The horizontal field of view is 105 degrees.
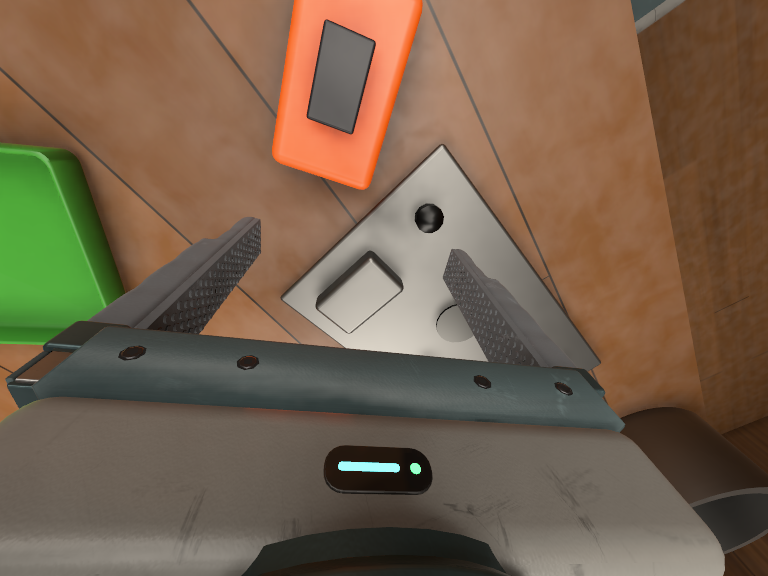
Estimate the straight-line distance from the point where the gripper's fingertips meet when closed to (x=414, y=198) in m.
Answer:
0.099

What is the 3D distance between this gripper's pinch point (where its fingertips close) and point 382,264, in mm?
78

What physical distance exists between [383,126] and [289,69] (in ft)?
0.237

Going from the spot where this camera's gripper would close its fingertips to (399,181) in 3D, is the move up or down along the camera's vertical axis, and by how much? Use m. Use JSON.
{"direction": "up", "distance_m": 0.072}

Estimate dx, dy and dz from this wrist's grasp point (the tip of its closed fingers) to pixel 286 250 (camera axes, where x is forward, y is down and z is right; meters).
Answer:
(0.089, -0.011, -0.079)

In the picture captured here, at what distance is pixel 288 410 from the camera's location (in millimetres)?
61

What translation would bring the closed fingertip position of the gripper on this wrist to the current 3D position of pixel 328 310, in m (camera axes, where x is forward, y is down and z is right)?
(0.088, 0.048, -0.037)

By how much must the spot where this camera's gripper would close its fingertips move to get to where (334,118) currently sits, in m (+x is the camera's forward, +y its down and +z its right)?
(-0.005, -0.089, -0.016)

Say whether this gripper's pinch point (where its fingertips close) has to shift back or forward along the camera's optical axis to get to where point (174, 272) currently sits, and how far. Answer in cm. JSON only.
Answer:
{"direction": "back", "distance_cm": 9.1}

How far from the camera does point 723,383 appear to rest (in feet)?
5.082

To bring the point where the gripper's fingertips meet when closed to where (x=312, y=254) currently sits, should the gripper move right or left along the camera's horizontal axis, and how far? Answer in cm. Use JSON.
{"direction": "left", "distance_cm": 5.4}

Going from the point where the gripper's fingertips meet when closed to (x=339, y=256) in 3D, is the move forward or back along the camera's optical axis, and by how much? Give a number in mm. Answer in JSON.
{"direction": "forward", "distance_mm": 88}

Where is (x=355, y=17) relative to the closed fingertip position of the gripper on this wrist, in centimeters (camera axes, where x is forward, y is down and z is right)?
(-1.6, -14.7, 0.0)

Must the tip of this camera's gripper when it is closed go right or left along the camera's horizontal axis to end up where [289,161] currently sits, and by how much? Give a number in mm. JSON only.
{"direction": "left", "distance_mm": 55}

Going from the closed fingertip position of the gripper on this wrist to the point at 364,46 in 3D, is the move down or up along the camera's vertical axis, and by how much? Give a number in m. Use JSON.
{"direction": "up", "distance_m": 0.124}

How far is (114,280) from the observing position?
0.283 m

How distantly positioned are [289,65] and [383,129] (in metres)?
0.074

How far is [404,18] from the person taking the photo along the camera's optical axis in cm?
19.2

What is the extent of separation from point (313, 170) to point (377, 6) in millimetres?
110

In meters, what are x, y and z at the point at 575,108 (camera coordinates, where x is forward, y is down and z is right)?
(0.256, -0.155, 0.165)
